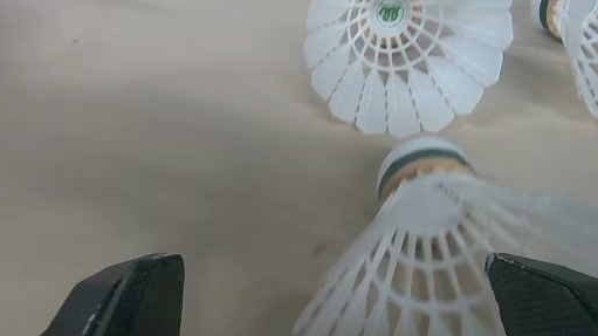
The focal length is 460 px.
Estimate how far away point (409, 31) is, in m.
0.180
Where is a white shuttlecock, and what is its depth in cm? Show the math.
Pixel: (410, 22)
Opposite edges: (306, 40), (511, 40)
Size in pixels = 511 - 306 = 205 px
Real size: about 7.7 cm
Distance = focal length * real size / size in pixels = 460 * 7.7 / 205 = 17.3 cm
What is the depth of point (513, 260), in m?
0.093
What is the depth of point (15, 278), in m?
0.134
